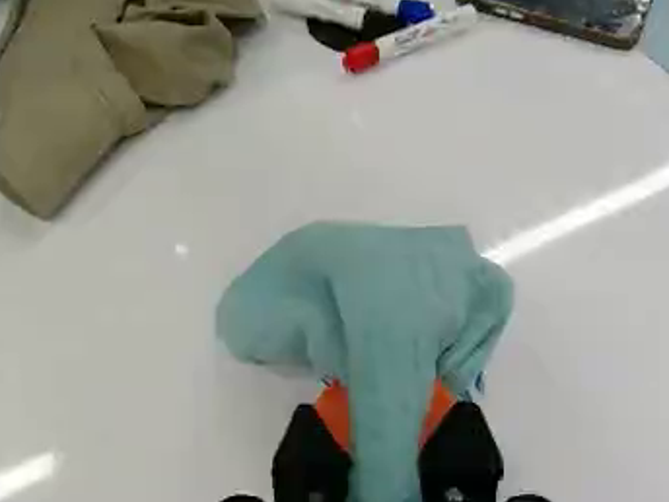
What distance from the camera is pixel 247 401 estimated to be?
258 millimetres

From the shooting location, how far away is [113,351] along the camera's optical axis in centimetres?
28.3

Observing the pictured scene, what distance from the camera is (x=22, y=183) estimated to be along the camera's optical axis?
0.321 m

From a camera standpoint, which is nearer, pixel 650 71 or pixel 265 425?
pixel 265 425

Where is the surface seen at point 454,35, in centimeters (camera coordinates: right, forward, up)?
(10.3, 41.3, 18.1)

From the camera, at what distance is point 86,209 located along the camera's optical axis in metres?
0.344

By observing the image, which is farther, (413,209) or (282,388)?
(413,209)

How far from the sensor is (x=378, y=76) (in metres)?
0.393

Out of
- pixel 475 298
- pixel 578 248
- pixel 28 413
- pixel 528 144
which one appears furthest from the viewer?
pixel 528 144

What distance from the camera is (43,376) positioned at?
0.279m

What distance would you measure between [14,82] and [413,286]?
0.384 metres

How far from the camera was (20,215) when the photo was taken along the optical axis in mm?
347

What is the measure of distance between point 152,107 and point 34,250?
135 mm

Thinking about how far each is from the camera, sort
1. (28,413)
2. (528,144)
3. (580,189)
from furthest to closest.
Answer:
1. (528,144)
2. (580,189)
3. (28,413)

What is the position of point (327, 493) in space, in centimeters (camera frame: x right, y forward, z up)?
(-0.2, 11.6, -6.4)

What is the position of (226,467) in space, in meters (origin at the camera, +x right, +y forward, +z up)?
(-0.057, 0.239, -0.115)

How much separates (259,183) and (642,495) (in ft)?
0.988

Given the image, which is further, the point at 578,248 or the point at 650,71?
the point at 650,71

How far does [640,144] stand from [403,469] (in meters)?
0.331

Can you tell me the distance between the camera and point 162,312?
0.967 ft

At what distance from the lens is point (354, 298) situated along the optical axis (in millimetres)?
142

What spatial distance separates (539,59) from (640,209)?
0.160 m

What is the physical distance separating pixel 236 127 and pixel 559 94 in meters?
0.252
